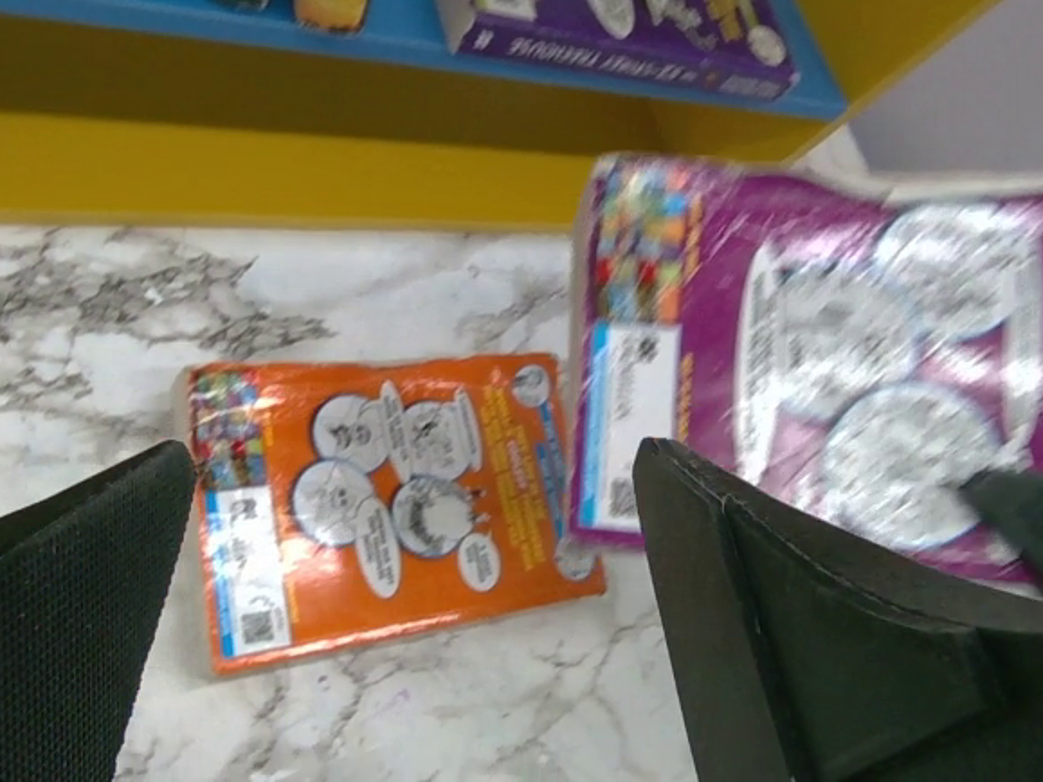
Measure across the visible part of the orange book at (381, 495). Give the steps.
Physical size ≈ 12.6 cm
Endpoints: (354, 364), (410, 633)
Apparent size = √((410 - 354)² + (633 - 364)²) = 275 px
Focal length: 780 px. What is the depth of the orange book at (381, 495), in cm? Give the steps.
Depth = focal length · physical size / apparent size = 780 · 12.6 / 275 = 35.7 cm
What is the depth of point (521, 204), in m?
0.50
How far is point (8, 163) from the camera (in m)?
0.36
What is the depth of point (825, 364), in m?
0.25
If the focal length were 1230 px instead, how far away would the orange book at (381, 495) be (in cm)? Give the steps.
Depth = focal length · physical size / apparent size = 1230 · 12.6 / 275 = 56.4 cm
